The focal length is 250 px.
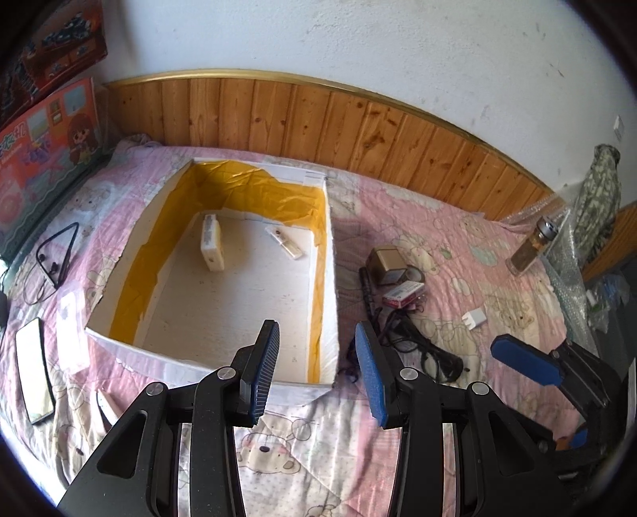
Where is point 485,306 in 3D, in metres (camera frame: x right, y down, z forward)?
(0.345, 0.097, 0.392)

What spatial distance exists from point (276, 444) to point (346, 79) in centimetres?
65.9

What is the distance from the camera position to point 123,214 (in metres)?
0.363

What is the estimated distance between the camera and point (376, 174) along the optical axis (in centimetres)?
61.0

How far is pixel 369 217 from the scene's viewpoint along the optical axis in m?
0.494

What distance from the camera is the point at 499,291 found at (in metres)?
0.429

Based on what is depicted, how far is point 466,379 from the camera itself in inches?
11.26

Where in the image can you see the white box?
(330, 278)

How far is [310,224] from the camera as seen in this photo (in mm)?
414

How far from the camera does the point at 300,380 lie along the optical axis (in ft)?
0.839

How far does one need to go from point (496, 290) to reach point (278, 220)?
494 mm

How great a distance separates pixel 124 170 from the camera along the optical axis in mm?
444

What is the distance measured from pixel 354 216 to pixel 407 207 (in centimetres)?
17.0

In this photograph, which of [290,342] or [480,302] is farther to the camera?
[480,302]

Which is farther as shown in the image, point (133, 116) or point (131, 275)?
point (133, 116)

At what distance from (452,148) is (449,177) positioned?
9.2 centimetres

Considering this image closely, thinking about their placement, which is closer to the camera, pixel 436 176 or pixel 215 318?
pixel 215 318

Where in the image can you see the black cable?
[430, 343]

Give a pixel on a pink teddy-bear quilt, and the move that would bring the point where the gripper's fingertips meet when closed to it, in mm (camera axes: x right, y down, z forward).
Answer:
(457, 254), offset (324, -45, 350)

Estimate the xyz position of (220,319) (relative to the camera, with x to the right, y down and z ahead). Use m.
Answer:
(-0.123, 0.079, 0.290)
